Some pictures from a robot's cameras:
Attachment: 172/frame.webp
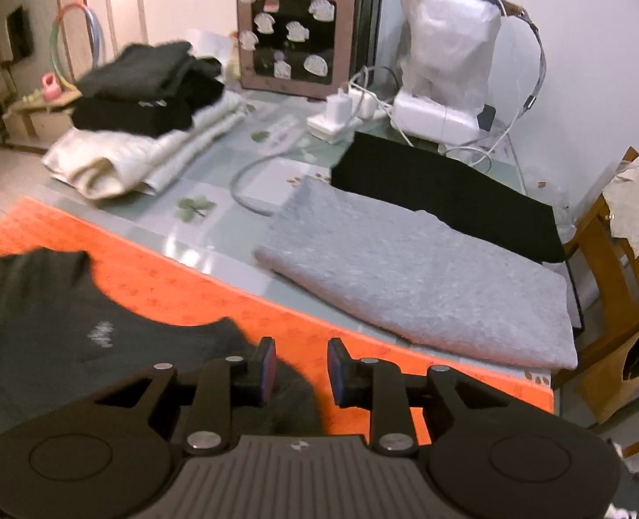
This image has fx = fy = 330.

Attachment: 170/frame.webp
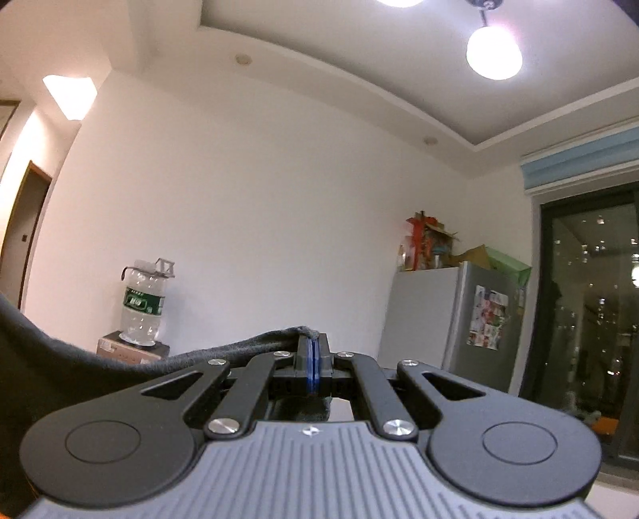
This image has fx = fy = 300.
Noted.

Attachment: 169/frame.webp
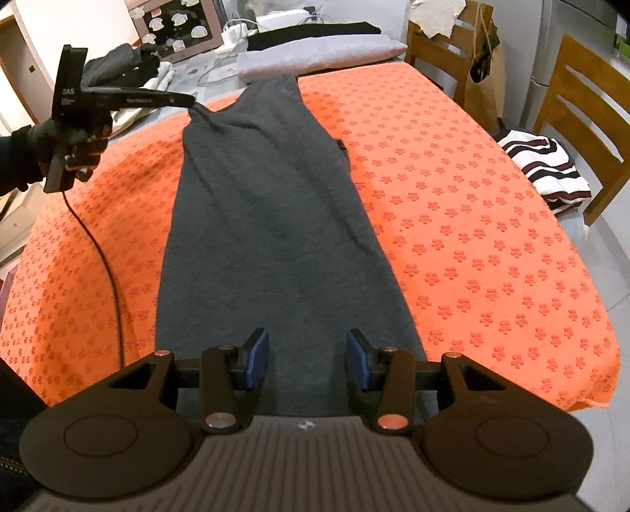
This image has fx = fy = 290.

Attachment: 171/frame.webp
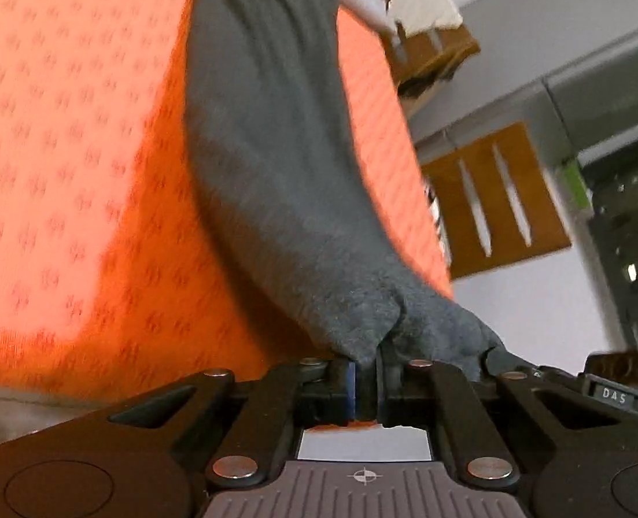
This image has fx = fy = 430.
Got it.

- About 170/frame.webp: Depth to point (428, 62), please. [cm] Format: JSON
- {"estimate_cm": 110.4}
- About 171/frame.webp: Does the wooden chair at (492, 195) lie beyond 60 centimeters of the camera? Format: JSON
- {"estimate": true}
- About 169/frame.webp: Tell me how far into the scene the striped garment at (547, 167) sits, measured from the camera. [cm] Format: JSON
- {"estimate_cm": 43.1}
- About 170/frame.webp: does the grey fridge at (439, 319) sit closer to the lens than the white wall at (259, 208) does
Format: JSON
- {"estimate": true}
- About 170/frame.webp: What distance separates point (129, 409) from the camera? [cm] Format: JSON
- {"estimate_cm": 5.5}
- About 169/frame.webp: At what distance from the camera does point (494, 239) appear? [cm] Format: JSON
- {"estimate_cm": 22.3}
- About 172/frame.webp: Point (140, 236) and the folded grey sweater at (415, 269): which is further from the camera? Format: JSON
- {"estimate": "point (140, 236)"}
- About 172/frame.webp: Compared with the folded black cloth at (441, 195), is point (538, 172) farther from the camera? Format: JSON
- {"estimate": true}
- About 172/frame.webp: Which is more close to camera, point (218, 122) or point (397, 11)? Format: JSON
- {"estimate": "point (218, 122)"}
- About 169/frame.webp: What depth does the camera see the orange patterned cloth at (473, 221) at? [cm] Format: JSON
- {"estimate_cm": 23.6}
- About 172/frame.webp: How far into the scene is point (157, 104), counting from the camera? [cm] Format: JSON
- {"estimate_cm": 37.5}
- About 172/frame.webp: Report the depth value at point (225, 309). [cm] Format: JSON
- {"estimate_cm": 28.2}
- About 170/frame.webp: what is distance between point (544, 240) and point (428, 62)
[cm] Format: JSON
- {"estimate_cm": 115.7}
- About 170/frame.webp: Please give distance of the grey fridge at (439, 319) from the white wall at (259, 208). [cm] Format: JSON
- {"estimate_cm": 95.1}
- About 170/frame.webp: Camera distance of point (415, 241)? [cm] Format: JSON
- {"estimate_cm": 157.5}
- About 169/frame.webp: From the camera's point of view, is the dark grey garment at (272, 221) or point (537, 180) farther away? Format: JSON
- {"estimate": "point (537, 180)"}
